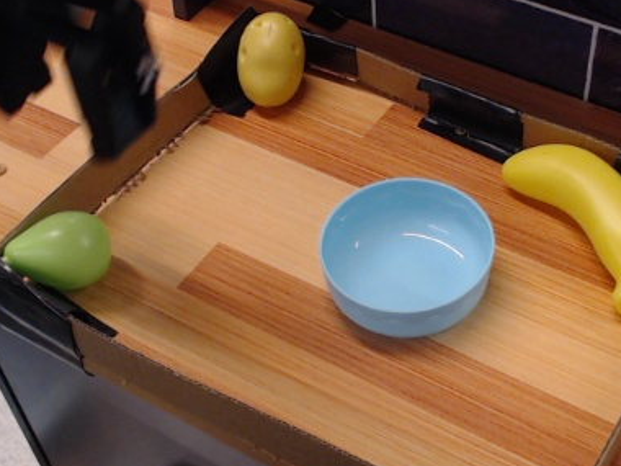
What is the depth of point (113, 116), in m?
0.342
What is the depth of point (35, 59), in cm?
38.9
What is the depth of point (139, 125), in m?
0.369
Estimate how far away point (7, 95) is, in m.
0.383
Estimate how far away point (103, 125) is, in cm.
34.5
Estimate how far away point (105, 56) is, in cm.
32.6
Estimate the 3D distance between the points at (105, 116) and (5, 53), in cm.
6.4
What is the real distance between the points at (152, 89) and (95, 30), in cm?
3.6
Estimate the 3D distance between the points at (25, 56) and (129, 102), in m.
0.057
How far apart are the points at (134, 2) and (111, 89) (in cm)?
3.2
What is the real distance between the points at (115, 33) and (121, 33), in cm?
0.6
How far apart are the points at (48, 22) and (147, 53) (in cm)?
4.2
